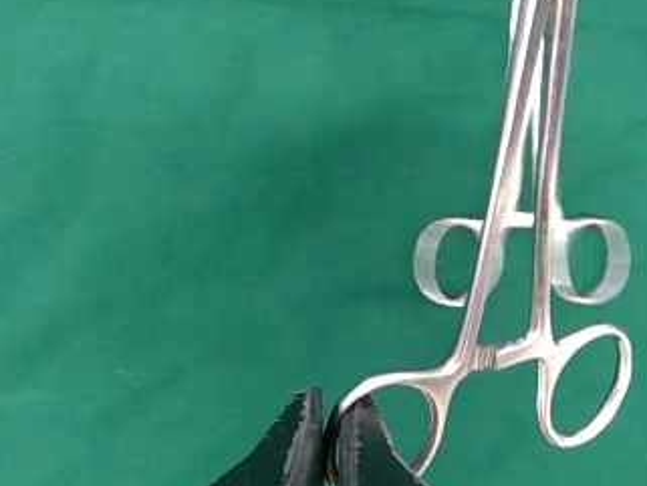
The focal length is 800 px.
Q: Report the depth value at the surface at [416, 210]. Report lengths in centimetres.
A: roughly 24.7 cm
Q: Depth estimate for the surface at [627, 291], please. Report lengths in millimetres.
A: roughly 257 mm
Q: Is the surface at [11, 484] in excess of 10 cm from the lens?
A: yes
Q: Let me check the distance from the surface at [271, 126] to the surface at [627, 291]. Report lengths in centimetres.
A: roughly 12.8 cm
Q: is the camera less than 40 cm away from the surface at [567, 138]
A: yes
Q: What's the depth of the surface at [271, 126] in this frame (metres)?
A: roughly 0.240 m
